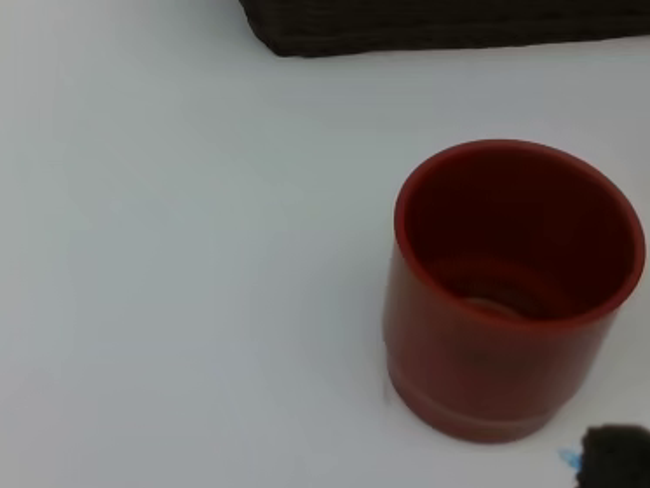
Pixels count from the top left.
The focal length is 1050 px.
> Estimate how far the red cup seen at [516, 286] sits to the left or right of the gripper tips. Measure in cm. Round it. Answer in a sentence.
To be in line with the red cup seen at [516, 286], the fingertips should slide 12 centimetres to the right.
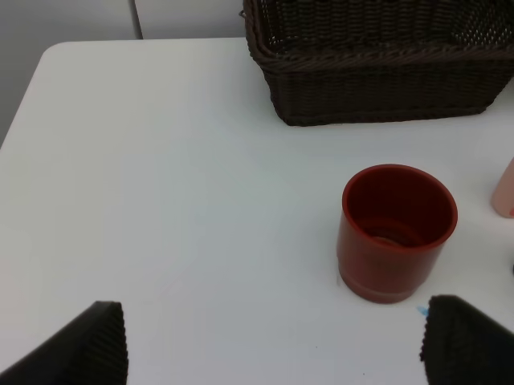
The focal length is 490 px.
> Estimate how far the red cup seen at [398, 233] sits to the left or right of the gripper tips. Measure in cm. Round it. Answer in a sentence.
To be in line with the red cup seen at [398, 233], the fingertips should slide 12 centimetres to the right.
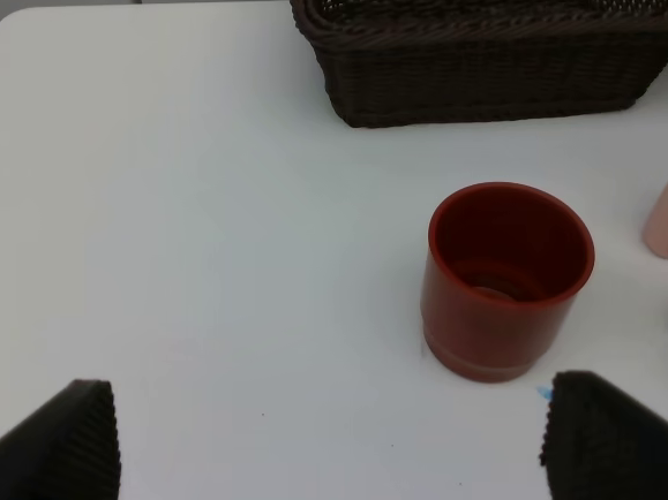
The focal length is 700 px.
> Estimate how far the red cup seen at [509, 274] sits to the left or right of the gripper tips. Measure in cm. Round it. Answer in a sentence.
To be in line with the red cup seen at [509, 274], the fingertips should slide 12 centimetres to the right.
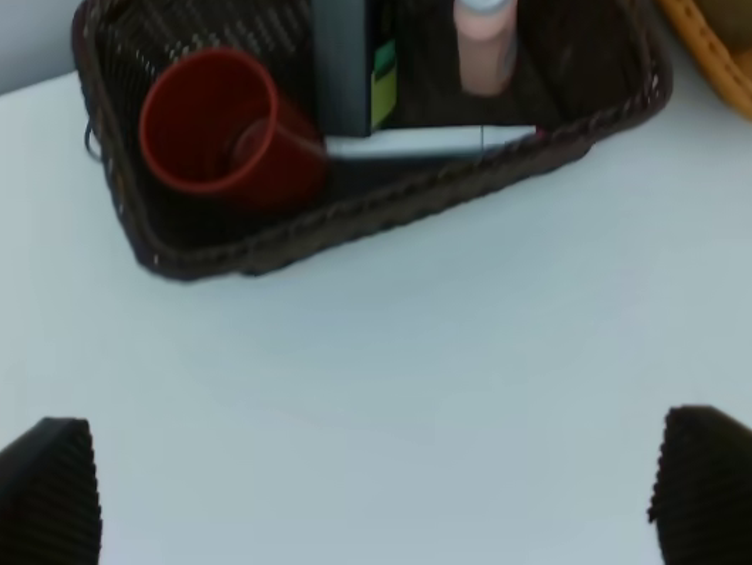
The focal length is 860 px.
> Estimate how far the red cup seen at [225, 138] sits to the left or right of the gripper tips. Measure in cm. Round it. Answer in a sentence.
To be in line with the red cup seen at [225, 138], the fingertips should slide 8 centimetres to the left.
